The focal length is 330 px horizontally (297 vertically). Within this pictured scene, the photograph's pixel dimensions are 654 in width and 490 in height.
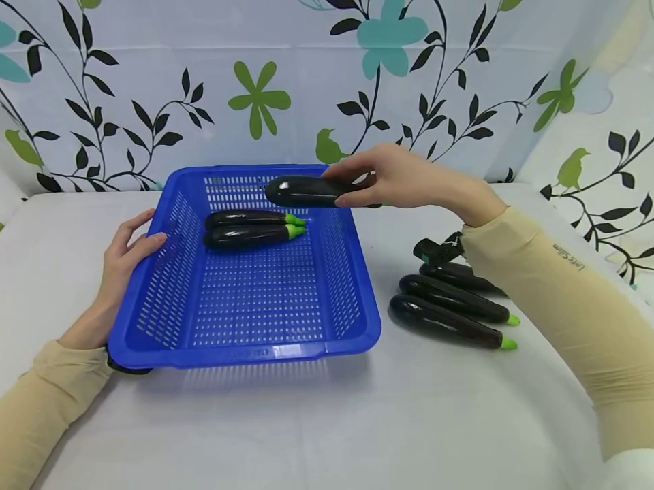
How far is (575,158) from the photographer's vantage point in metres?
0.623

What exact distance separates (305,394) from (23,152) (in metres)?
0.685

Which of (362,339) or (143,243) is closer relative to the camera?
(362,339)

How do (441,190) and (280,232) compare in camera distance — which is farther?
(280,232)

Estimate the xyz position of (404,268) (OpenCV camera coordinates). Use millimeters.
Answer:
(120, 42, 525)

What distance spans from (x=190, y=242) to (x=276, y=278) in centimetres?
14.4

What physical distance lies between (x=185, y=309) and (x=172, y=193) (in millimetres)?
188

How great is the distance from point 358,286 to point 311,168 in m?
0.258

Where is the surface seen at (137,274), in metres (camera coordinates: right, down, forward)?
(-0.211, 0.037, 0.355)

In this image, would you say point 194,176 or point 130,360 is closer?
point 130,360

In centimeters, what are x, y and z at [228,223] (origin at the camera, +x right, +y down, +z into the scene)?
(-16.1, -3.9, 52.7)

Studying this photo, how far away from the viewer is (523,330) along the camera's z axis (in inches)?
17.86

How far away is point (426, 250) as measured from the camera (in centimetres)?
37.8

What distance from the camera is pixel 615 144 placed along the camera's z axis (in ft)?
1.850

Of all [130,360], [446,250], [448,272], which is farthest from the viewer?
[448,272]

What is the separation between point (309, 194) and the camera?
440 millimetres

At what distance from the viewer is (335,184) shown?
1.394ft

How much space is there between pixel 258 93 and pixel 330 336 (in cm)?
43.4

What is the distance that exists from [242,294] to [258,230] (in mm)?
125

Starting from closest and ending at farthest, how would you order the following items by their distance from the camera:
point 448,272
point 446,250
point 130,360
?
point 130,360 < point 446,250 < point 448,272

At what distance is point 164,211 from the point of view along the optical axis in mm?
436

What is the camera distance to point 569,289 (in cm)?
29.6

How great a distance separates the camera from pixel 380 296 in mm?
477
